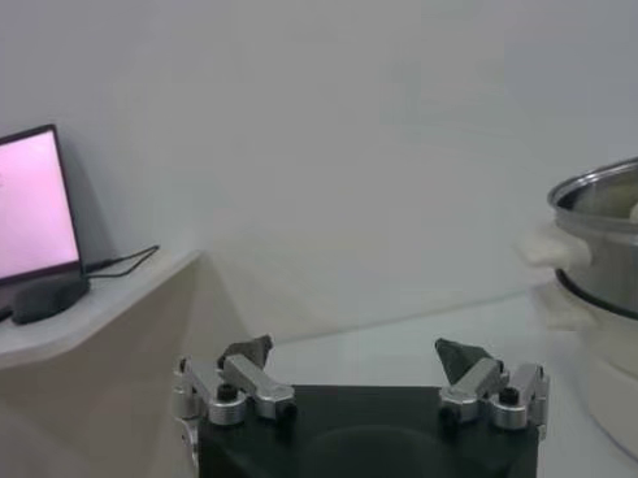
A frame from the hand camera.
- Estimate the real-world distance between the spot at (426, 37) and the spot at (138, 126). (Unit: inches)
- 18.5 inches
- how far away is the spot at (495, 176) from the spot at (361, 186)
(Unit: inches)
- 8.1 inches
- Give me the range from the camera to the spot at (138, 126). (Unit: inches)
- 27.6 inches
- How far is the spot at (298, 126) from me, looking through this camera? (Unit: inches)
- 26.3 inches
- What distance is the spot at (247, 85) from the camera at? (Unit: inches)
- 26.1 inches
